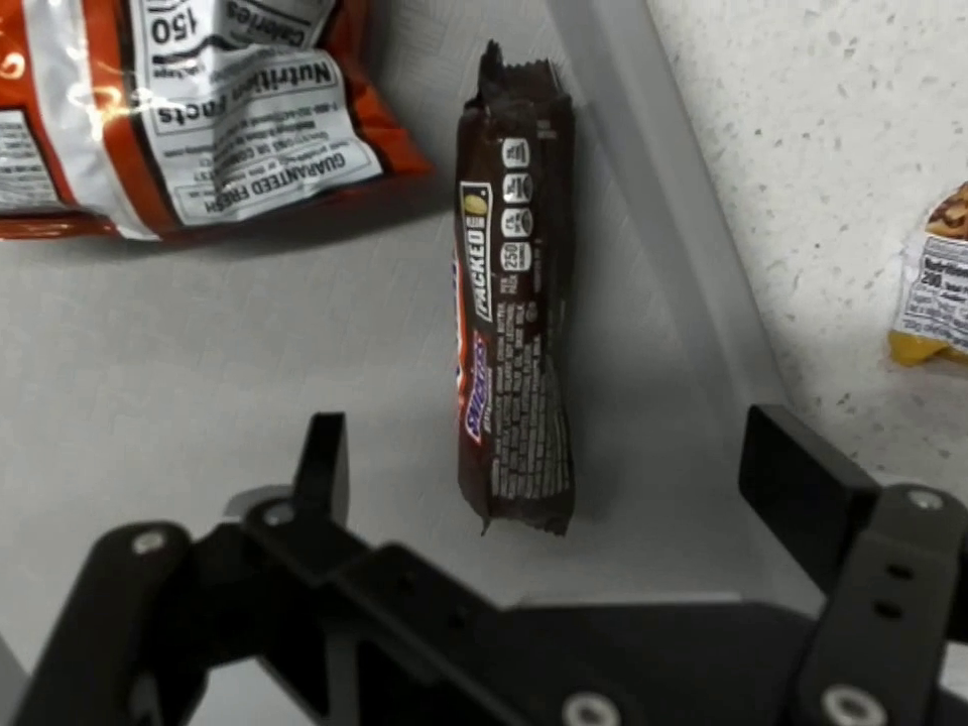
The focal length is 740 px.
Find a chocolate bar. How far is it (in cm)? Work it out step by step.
Location: (516, 323)
Opposite edges: (514, 65), (514, 520)
Size in pixels = 520 - 65 = 455 px
Actual size ~ 12.8 cm
Depth = focal length * actual size / size in pixels = 740 * 12.8 / 455 = 20.8 cm
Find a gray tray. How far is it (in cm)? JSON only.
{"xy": [108, 403], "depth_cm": 24.5}
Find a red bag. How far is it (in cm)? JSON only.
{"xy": [158, 116], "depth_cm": 16.2}
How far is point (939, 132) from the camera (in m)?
0.20
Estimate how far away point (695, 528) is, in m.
0.24
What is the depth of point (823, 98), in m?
0.20
